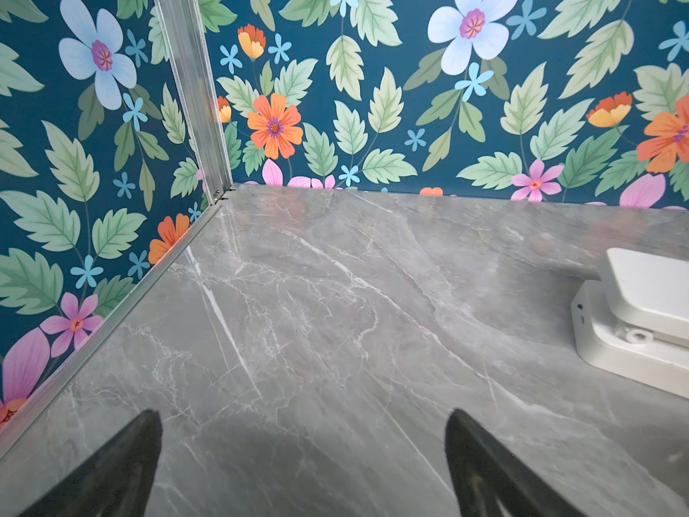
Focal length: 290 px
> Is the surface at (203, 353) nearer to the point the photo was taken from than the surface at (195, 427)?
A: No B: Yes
A
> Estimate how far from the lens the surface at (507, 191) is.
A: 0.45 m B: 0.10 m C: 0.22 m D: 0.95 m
A
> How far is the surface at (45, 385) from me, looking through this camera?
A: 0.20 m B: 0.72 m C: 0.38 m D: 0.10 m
A
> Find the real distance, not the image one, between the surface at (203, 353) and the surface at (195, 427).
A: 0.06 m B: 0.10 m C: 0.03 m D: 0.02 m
A
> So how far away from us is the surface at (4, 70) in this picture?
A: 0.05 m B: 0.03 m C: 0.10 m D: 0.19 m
D
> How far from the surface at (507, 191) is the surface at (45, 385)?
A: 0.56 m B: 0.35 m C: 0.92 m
A
